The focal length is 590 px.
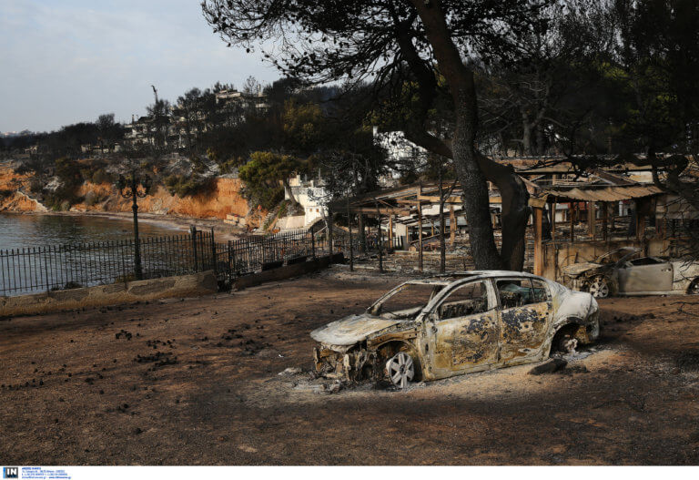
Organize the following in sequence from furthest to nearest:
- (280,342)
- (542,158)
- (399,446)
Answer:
(542,158) → (280,342) → (399,446)

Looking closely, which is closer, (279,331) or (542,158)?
(279,331)

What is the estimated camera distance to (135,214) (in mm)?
24453

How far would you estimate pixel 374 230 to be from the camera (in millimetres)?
43844

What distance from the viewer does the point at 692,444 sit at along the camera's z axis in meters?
5.72

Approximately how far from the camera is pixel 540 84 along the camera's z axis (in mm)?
38812

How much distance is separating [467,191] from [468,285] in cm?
371

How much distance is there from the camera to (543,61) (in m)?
14.8

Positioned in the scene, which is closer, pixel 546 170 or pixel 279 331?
pixel 279 331

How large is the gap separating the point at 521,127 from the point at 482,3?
31.7m

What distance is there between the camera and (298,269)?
24578 mm

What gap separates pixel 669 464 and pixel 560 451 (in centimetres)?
94

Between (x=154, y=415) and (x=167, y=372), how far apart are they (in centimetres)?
243

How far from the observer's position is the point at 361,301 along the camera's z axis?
1680cm

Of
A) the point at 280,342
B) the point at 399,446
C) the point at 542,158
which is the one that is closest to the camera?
the point at 399,446

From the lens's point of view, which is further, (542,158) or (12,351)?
(542,158)

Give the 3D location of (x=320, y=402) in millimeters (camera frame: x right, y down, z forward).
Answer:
(-380, 2147, 7875)

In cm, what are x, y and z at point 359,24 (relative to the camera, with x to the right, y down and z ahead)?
(24, -493, 1357)

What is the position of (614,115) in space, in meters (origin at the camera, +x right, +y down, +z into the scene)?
(11.18, -5.26, 25.05)

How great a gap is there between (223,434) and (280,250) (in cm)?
2191

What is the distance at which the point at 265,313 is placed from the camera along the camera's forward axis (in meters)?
15.7

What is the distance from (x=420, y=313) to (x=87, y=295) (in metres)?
14.3

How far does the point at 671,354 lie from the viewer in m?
8.98
